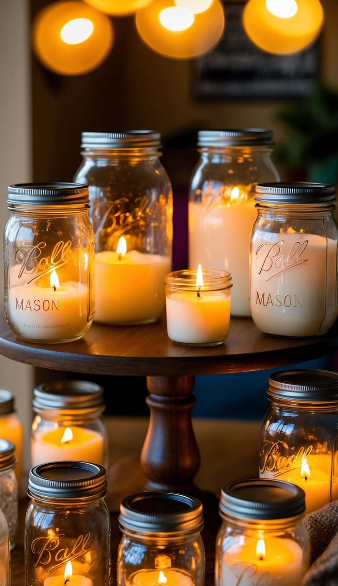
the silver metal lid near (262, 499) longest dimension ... 0.067 meters
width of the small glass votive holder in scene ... 0.056 meters
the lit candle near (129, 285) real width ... 0.072 meters
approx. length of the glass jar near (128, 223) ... 0.185 meters
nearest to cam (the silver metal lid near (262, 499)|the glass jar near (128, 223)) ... the silver metal lid
